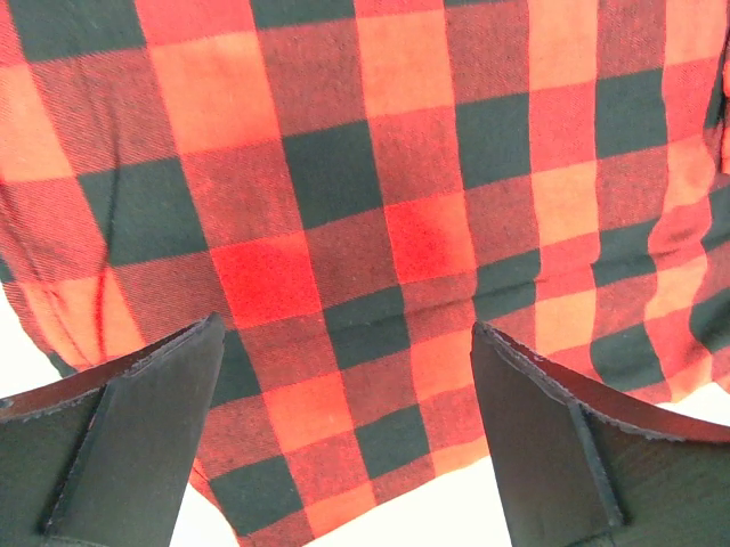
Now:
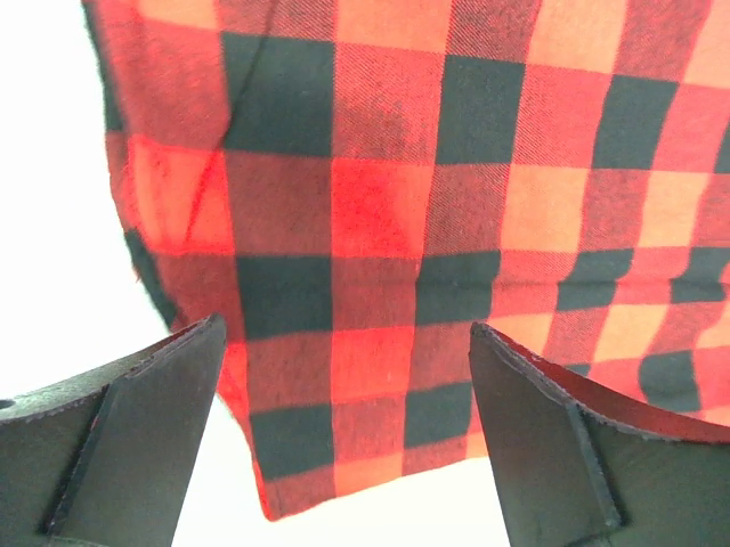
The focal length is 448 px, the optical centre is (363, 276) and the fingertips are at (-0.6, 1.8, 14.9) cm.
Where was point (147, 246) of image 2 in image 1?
[68, 363]
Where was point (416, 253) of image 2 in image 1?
[315, 308]
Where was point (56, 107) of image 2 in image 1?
out of view
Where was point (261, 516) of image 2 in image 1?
out of view
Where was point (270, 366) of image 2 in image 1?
[215, 437]
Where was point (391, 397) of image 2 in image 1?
[340, 436]
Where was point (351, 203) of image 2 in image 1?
[241, 281]
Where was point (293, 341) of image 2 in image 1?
[228, 410]
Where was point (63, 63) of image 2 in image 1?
out of view
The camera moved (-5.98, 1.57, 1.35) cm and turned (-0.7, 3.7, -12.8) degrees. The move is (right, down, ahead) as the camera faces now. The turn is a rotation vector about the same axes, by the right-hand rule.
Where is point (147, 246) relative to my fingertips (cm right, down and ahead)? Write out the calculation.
Match in image 1: (68, 363)
Lens distortion: small
Corrected for the turn = (68, 363) rotated by (0.7, -3.7, 12.8) degrees = (13, 288)
Shift in x = 13 - 147 = -134 px
Pixels from centre = 13 - 363 = -350 px
Depth = (focal length * move right - pixels from centre * move ahead) / shift = (448 * (-5.98) - (-350) * 1.35) / (-134) = (-2679.04 - (-472.5)) / (-134) = -2206.54 / (-134) = 16.5 cm
Right of the camera = (x - centre x) * depth / focal length = (147 - 363) * 16.5 / 448 = -8.0 cm
Down from the camera = (y - centre y) * depth / focal length = (246 - 276) * 16.5 / 448 = -1.1 cm
From the fingertips = (right, down, depth) - fingertips = (-8.0, -1.1, 16.5) - (-0.6, 1.8, 14.9) = (-7.4, -2.9, 1.6) cm
Would closing now pinch that exact spot? no
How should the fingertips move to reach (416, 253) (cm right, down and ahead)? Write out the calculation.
Match in image 1: (315, 308)
Lens distortion: small
Corrected for the turn = (315, 308) rotated by (0.7, -3.7, 12.8) degrees = (280, 288)
Shift in x = 280 - 416 = -136 px
Pixels from centre = 280 - 363 = -83 px
Depth = (focal length * move right - pixels from centre * move ahead) / shift = (448 * (-5.98) - (-83) * 1.35) / (-136) = (-2679.04 - (-112.05)) / (-136) = -2566.99 / (-136) = 18.9 cm
Right of the camera = (x - centre x) * depth / focal length = (416 - 363) * 18.9 / 448 = 2.2 cm
Down from the camera = (y - centre y) * depth / focal length = (253 - 276) * 18.9 / 448 = -1.0 cm
From the fingertips = (right, down, depth) - fingertips = (2.2, -1.0, 18.9) - (-0.6, 1.8, 14.9) = (2.8, -2.8, 4.0) cm
Would closing now pinch that exact spot? no
